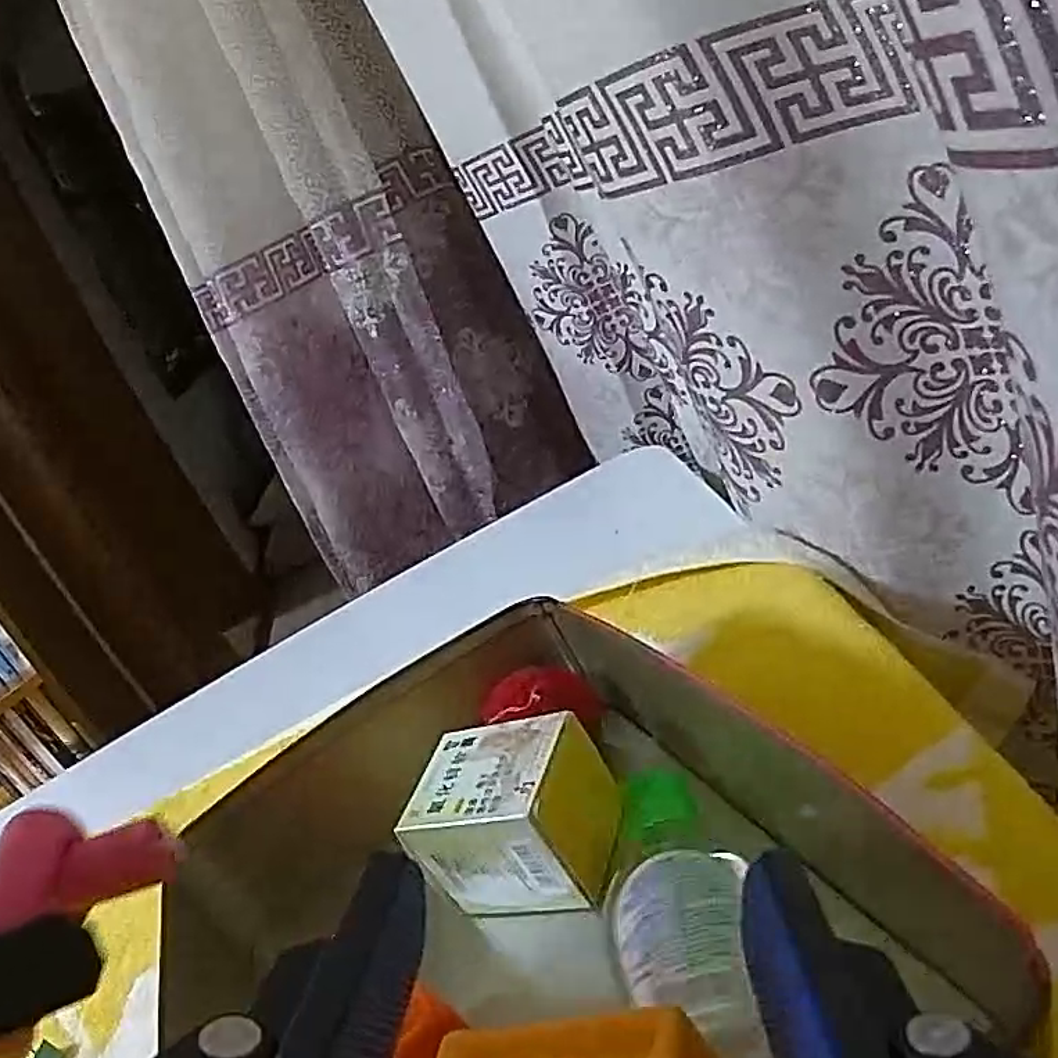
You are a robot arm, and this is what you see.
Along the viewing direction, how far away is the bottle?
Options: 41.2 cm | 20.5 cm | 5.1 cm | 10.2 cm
20.5 cm
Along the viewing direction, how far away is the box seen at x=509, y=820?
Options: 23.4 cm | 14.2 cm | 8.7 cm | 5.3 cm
23.4 cm
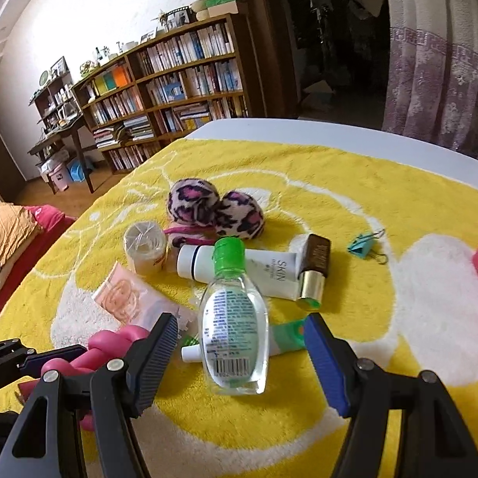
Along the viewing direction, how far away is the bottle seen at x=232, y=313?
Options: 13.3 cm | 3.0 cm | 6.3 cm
13.3 cm
